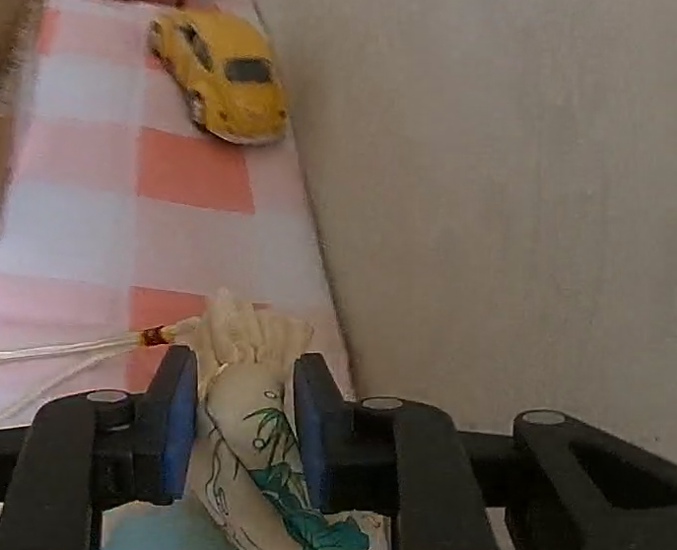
Input: Point to a yellow toy car, then give the depth in centimeters.
Output: (223,73), 35 centimeters
